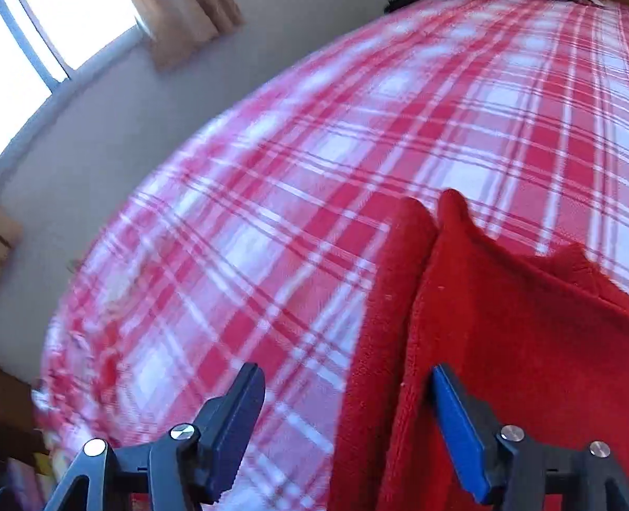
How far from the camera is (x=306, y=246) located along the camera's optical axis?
28.9 centimetres

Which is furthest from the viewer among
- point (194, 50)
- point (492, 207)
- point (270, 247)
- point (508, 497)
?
point (194, 50)

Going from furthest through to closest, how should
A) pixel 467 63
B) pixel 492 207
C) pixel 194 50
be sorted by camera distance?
pixel 194 50, pixel 467 63, pixel 492 207

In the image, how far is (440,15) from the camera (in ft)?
2.082

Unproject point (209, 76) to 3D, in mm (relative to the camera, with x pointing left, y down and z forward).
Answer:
(472, -787, 1201)

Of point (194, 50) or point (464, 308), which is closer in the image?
point (464, 308)

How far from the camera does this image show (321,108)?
0.447 metres

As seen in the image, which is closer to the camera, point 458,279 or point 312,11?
point 458,279

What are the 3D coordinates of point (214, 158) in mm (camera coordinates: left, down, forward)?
(160, -155, 479)

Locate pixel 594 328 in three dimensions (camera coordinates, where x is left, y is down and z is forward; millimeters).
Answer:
(-166, 40, 134)

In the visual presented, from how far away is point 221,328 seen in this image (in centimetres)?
27.1

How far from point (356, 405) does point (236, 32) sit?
1.542 m

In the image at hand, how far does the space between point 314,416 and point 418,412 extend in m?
0.108

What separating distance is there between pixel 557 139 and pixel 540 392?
0.259 metres

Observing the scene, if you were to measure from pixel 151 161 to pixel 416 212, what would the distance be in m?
1.352

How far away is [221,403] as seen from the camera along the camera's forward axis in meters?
0.088

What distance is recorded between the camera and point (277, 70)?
1.374 metres

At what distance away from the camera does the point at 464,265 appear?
0.182 metres

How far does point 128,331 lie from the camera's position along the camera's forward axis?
1.070ft

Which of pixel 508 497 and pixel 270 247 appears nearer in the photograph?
pixel 508 497

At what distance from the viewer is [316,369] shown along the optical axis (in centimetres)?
21.4

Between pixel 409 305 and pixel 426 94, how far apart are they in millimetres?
354

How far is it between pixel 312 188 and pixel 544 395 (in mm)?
283
